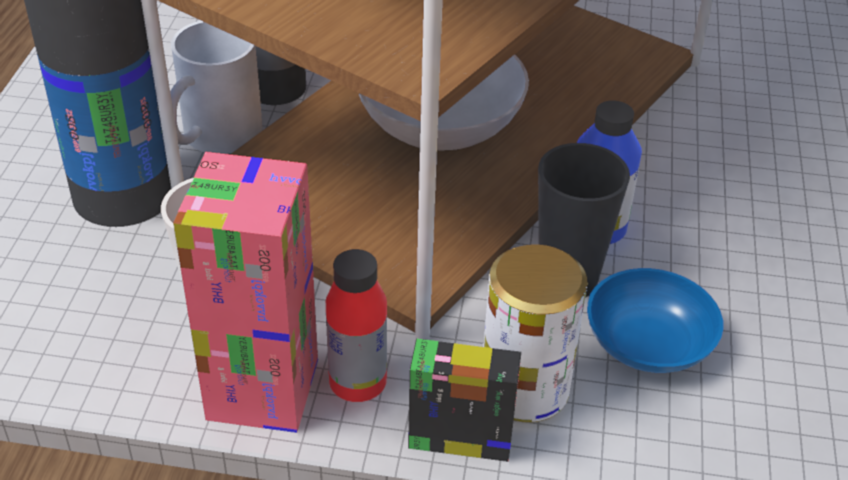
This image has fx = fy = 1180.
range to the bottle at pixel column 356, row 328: 0.816 meters
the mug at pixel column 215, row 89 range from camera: 1.029 meters
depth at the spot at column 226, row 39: 1.075 meters
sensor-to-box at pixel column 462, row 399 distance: 0.794 meters
